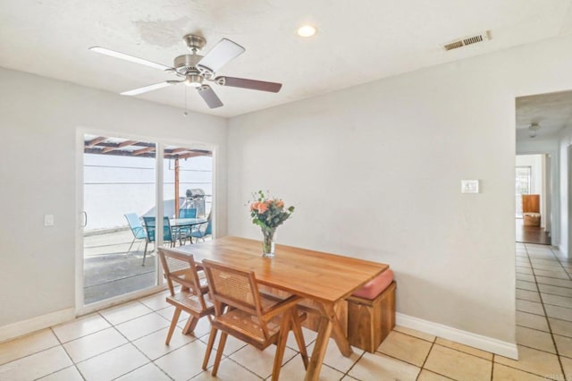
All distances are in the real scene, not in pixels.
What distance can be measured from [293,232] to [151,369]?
6.90 feet

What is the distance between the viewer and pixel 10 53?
7.68ft

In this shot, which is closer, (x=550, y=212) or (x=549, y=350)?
(x=549, y=350)

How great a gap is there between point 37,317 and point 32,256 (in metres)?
0.61

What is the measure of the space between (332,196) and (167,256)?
74.3 inches

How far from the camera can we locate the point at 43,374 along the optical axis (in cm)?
215

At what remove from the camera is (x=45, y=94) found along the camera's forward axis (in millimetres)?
2863

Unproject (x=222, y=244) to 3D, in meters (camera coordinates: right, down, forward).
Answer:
(-0.68, 0.59, 3.09)

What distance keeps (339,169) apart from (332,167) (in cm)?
10

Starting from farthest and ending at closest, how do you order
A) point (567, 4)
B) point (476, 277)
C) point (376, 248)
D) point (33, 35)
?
point (376, 248)
point (476, 277)
point (33, 35)
point (567, 4)

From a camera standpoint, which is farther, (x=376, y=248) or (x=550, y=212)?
(x=550, y=212)

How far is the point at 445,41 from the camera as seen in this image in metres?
2.19

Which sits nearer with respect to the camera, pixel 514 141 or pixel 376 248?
pixel 514 141

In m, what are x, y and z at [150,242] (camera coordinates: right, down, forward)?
(-1.89, 0.73, 3.96)

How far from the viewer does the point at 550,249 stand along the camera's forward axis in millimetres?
5688

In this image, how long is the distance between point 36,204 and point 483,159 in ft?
13.8

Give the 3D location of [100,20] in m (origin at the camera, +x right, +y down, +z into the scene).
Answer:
(-1.23, -1.13, 1.88)

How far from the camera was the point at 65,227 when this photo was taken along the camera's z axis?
3.03 meters

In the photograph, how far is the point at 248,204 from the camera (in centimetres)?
437

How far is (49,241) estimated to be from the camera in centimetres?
292

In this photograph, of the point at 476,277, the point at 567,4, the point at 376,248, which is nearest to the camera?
the point at 567,4

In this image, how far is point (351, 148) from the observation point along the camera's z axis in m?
3.20

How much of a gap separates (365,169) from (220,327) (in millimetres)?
2085
